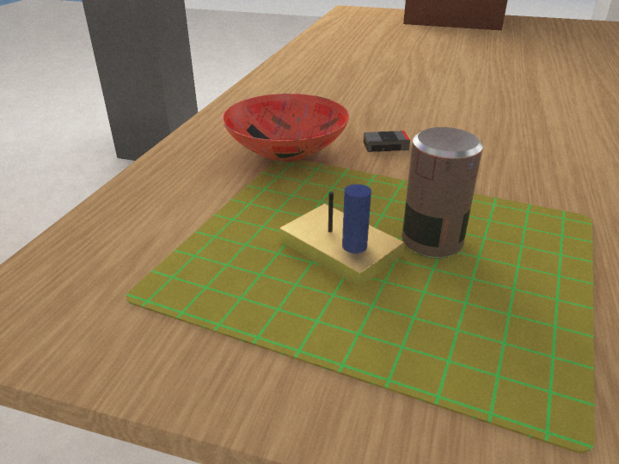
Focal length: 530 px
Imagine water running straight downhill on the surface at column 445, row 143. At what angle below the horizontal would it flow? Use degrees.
About 0 deg

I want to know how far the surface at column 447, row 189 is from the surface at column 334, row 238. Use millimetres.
About 125 mm

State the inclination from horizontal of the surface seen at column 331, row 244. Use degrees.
About 0 deg

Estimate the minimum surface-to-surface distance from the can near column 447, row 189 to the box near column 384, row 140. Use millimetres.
About 205 mm

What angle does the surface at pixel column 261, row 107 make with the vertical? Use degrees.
About 35 deg

